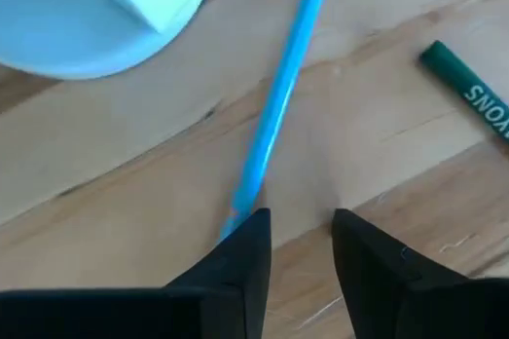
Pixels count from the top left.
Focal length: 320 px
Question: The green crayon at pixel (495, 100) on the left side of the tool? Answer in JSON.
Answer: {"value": false}

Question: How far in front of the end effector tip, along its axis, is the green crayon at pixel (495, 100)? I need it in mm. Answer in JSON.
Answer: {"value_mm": 15}

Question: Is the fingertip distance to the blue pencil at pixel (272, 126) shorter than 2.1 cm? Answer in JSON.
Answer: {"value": false}

